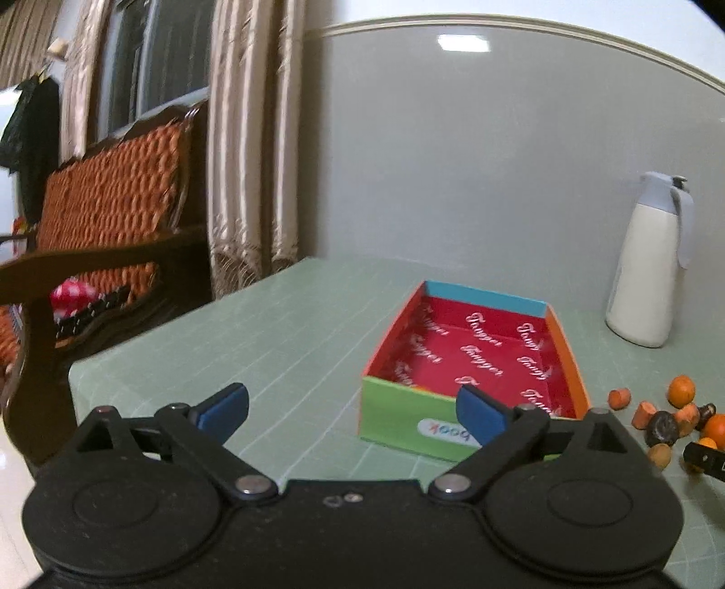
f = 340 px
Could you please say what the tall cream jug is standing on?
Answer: The pale green table.
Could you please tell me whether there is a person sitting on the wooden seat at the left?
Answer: No, nobody is sitting there.
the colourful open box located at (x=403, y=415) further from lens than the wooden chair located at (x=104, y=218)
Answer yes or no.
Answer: No
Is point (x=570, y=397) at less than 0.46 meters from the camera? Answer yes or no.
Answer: Yes
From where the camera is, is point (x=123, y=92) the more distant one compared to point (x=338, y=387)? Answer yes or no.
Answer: Yes
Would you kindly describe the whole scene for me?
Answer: A pale green table stands against a grey wall, holding an open multicoloured box with a red interior, a tall cream jug and a group of small fruit-like and vegetable-like items. To the left are light curtains and a dark wooden seat with an orange-brown backrest. Black gripper parts with blue pads fill the foreground.
